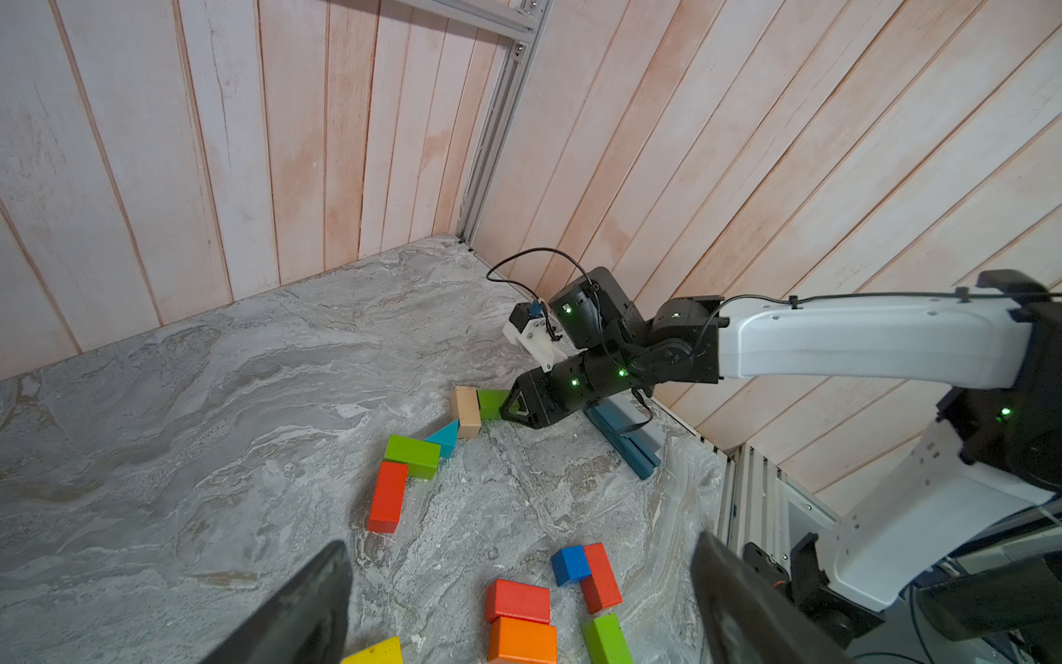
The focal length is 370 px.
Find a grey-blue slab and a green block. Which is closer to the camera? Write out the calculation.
Grey-blue slab: at (193, 446), depth ≈ 36.8 cm
Green block: at (415, 452), depth ≈ 42.4 cm
Compare the depths: 36.8 < 42.4
Answer: grey-blue slab
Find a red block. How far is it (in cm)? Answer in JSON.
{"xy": [385, 513], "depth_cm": 37.2}
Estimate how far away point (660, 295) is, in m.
0.716
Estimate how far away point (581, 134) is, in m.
0.668
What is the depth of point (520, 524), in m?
0.450
